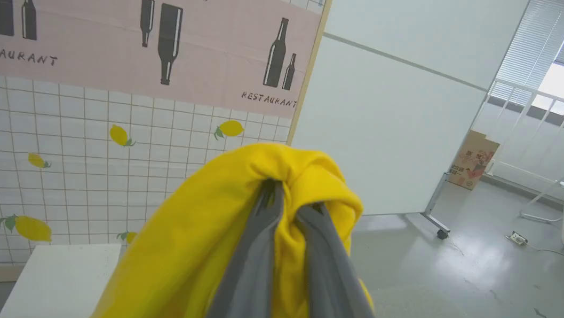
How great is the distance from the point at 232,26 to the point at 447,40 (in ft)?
3.118

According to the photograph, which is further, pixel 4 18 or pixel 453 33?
pixel 453 33

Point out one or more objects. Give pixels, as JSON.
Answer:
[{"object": "shirt", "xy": [179, 251]}]

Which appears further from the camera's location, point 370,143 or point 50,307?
point 370,143

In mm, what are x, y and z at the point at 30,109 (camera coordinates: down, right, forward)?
(-115, -585, 574)

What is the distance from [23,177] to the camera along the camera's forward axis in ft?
2.008

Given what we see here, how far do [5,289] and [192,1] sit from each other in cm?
89.9

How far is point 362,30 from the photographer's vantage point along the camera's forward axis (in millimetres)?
966

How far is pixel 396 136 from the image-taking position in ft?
4.187

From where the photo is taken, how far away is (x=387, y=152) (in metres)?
1.304

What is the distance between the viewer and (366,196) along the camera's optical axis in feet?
4.526

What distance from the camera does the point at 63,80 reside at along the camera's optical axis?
0.571 meters

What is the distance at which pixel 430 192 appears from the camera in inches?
63.39

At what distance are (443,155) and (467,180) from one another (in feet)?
3.355

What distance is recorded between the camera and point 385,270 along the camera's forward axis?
118.2 cm

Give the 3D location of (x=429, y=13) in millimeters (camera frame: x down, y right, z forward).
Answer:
(-583, 592, 1020)

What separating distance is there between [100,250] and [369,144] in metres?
1.106

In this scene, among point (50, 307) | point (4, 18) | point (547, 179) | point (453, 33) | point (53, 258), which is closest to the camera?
point (4, 18)
